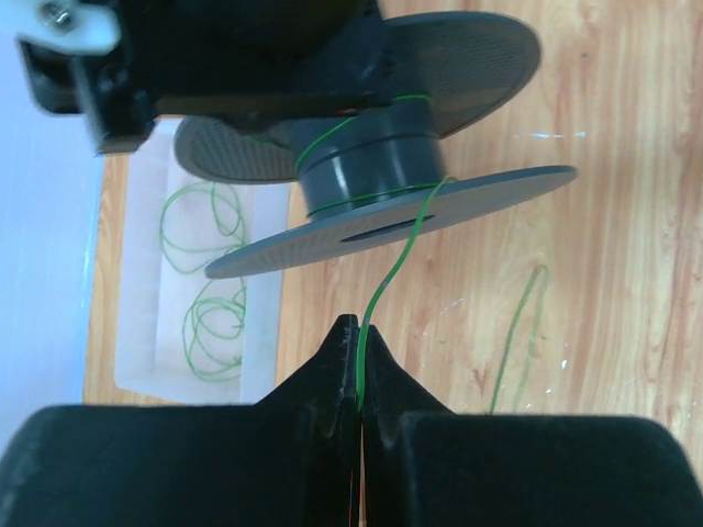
Tell me which of pixel column 282, row 304 and pixel column 475, row 132 sits nearer to the lens.
Answer: That would be pixel column 475, row 132.
Let me know the depth of pixel column 347, row 172. (Unit: mm)
Answer: 229mm or so.
how far pixel column 347, row 172 from pixel column 282, row 304
(Unit: mm)
Answer: It's about 292mm.
Say whether pixel column 653, row 377 sits closer to the lens than pixel column 319, row 49 does. (yes/no)
Answer: No
Distance of pixel column 682, row 75 from camera < 600mm? (yes/no)
Answer: Yes
How far does pixel column 636, row 68 sit from pixel column 653, row 377 (mm)?
Answer: approx 243mm
I want to know how far pixel column 636, row 68 is from the camera. (Unit: mm)
Answer: Maybe 368mm.
